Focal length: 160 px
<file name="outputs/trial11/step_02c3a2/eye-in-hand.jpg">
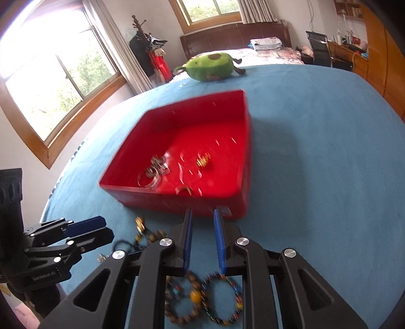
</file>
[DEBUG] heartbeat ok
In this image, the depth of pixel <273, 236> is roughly 6.5 inches.
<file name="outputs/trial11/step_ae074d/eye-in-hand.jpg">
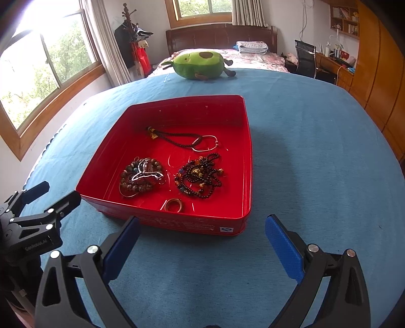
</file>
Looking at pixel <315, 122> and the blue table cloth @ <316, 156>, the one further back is pixel <315, 122>.
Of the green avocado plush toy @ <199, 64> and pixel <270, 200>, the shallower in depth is pixel <270, 200>.
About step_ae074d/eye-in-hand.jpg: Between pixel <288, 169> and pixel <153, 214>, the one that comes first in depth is pixel <153, 214>.
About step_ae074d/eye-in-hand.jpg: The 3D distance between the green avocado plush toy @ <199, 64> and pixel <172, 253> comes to 20.5 inches.
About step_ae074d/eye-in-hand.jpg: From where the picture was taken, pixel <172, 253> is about 7.1 inches away.
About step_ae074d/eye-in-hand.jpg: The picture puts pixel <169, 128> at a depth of 12.8 inches.
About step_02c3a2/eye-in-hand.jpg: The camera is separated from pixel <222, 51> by 73.2 inches.
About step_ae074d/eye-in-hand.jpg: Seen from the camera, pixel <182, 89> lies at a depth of 17.5 inches.
